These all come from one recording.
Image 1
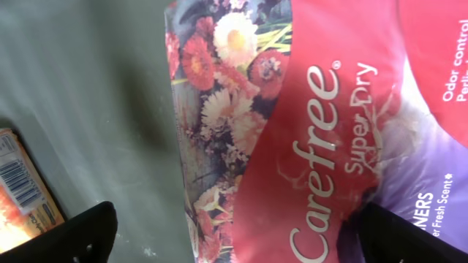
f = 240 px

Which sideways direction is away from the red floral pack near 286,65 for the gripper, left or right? left
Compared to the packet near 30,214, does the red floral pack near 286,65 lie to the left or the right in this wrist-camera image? right
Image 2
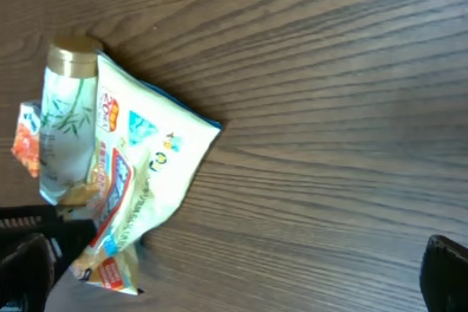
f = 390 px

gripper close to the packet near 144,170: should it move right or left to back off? right
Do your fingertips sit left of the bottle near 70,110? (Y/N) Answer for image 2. N
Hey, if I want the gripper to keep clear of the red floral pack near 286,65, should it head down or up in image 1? down
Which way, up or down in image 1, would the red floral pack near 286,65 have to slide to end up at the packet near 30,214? down
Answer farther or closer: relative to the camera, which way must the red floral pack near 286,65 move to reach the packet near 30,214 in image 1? farther
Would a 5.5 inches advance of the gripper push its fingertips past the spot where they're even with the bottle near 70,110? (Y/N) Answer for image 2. N
